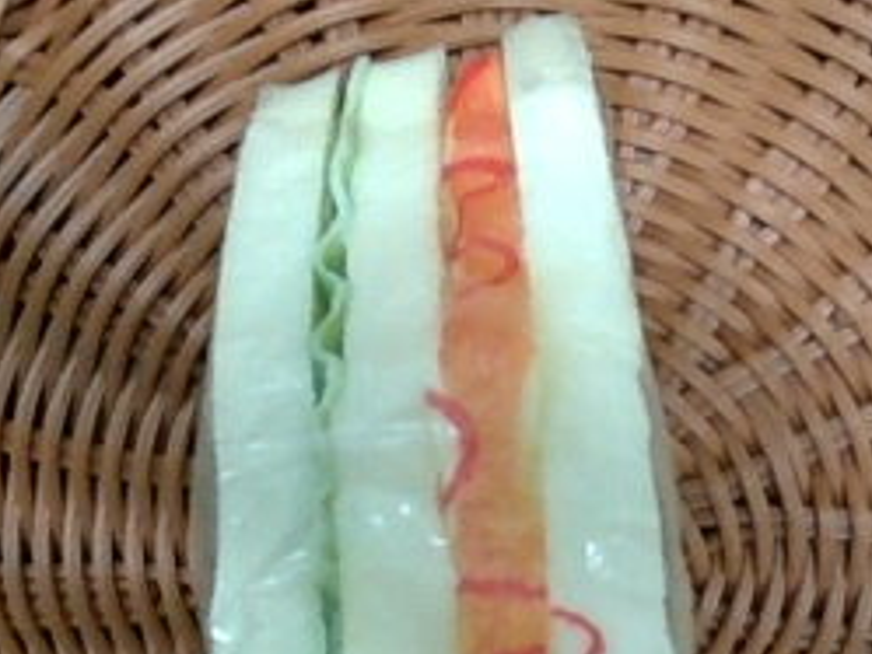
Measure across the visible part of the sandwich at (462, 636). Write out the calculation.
Real size ≈ 4.8 cm
Edges: (210, 640), (680, 634)
Size in the image = √((680 − 210)² + (640 − 634)²) = 470 px
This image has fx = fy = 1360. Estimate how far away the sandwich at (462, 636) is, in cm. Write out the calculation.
Depth = focal length × real size ÷ size in the image = 1360 × 4.8 ÷ 470 = 13.9 cm
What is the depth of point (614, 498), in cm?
14.2
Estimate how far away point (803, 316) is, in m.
0.21
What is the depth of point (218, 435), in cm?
15.0
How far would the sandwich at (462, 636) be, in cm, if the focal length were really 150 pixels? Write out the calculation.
Depth = focal length × real size ÷ size in the image = 150 × 4.8 ÷ 470 = 1.5 cm
